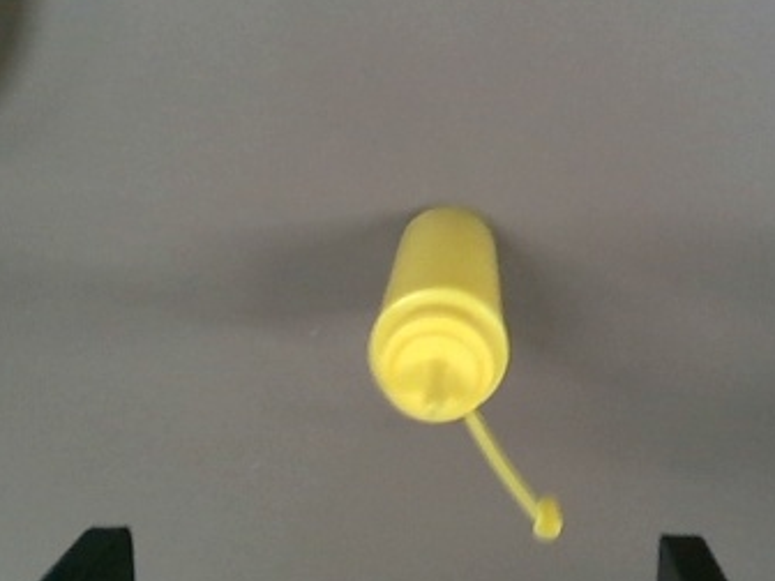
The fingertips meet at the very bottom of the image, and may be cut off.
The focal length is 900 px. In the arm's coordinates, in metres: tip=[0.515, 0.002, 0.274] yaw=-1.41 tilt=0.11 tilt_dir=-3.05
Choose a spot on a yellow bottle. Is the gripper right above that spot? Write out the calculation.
Yellow bottle: pixel (441, 307)
Going straight down, the gripper lands at: (428, 315)
Error right in the picture: about 0.004 m
Error up in the picture: about 0.001 m
Picture right, in the arm's axes = (cos(yaw), sin(yaw)) = (cos(-1.41), sin(-1.41)) = (0.160, -0.987)
Picture up, in the arm's axes = (-sin(yaw), cos(yaw)) = (0.987, 0.160)
Move = error right * picture right + error up * picture up = 0.004 * (0.160, -0.987) + 0.001 * (0.987, 0.160) = (0.002, -0.004) m
Target = tip + move = (0.515, 0.002) + (0.002, -0.004) = (0.517, -0.002) m
Length of the move = sqrt(0.002^2 + (-0.004)^2) = 0.004 m
Lined up (within 0.02 m)? 0.004 < 0.02, so yes
